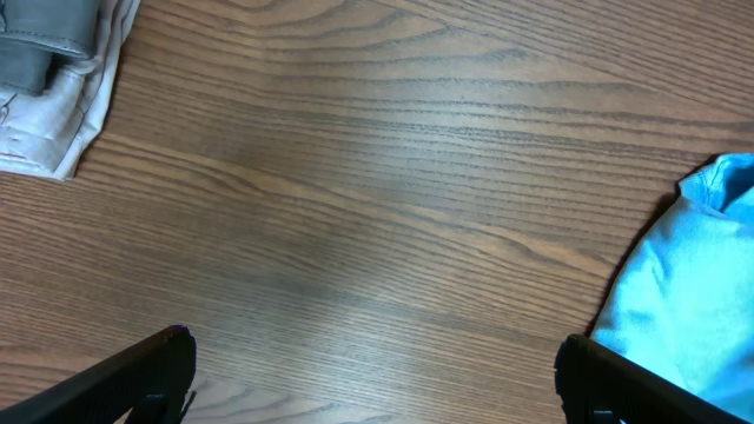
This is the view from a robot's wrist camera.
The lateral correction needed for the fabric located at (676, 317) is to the right.
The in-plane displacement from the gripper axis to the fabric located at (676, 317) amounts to 22.2cm to the right and 12.2cm down.
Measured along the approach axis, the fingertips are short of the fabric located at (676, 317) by 14.9cm.
